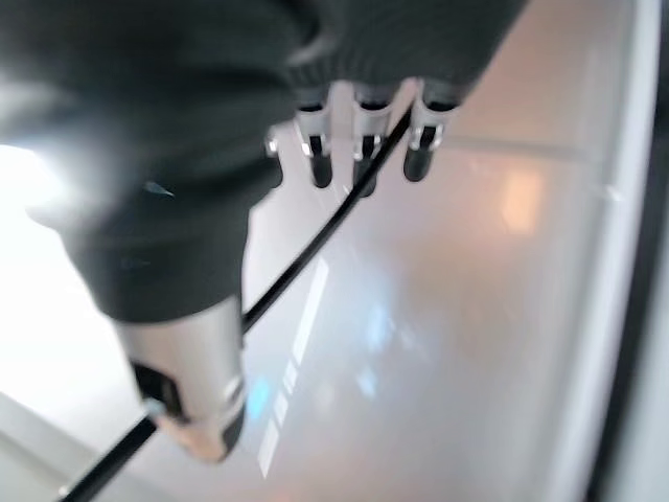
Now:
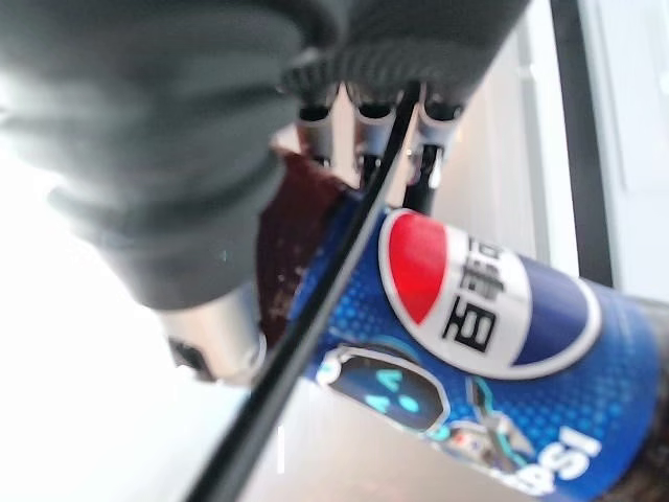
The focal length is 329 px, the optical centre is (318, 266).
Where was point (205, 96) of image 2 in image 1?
on the gripper
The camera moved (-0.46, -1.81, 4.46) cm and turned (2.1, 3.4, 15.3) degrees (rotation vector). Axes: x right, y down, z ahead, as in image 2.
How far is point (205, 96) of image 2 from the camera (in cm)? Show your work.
Match in image 1: it moves with the camera, so can't triangulate
Depth ≈ 4.4 cm
